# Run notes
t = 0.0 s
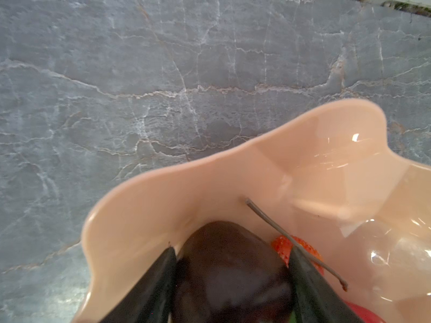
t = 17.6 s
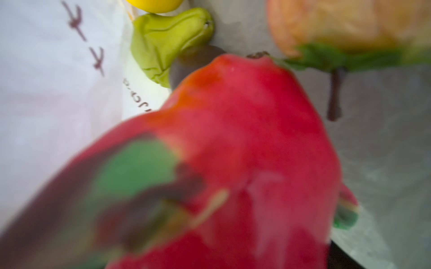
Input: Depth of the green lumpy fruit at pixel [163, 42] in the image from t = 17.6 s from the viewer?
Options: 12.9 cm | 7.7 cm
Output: 12.9 cm
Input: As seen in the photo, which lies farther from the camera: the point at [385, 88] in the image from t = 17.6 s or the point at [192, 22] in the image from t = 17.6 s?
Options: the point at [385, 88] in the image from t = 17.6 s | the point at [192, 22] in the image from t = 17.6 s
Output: the point at [192, 22] in the image from t = 17.6 s
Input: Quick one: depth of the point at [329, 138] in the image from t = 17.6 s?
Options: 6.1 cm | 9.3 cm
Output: 9.3 cm
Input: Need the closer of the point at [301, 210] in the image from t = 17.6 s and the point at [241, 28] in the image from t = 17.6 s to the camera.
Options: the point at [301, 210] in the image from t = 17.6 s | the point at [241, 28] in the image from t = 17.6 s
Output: the point at [301, 210] in the image from t = 17.6 s
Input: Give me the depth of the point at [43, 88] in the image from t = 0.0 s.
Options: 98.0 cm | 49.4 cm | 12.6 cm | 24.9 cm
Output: 12.6 cm
